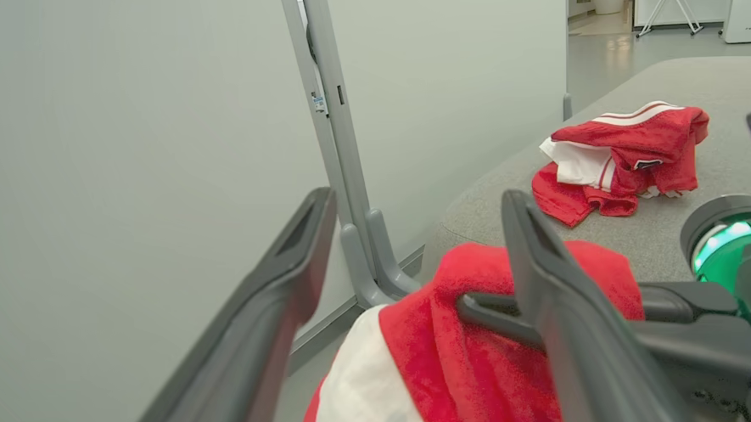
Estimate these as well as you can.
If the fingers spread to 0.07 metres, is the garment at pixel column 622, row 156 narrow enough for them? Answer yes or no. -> No.
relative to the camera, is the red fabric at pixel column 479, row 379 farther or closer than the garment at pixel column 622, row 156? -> Closer.
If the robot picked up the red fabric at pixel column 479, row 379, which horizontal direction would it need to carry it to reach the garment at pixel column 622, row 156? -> Right.
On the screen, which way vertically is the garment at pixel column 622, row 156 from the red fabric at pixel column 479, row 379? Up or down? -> Up.
